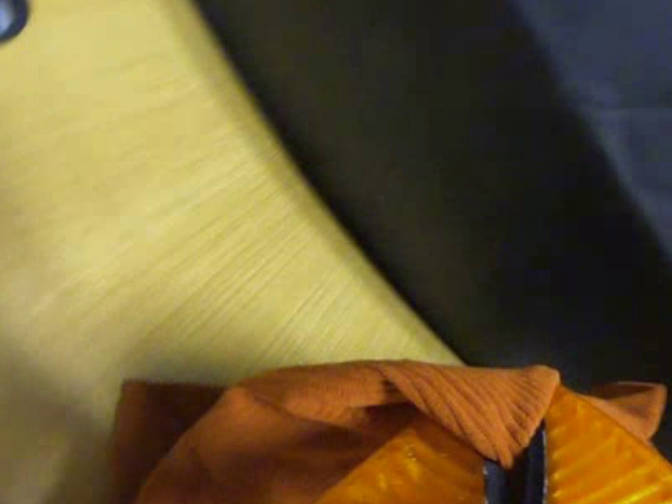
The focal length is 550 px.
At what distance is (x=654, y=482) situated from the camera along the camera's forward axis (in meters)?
0.082

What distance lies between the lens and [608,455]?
94mm

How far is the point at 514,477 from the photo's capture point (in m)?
0.097

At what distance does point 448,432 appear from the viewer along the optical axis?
11.3 centimetres

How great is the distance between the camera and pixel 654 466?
3.42 inches

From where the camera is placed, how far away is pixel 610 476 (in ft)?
0.287
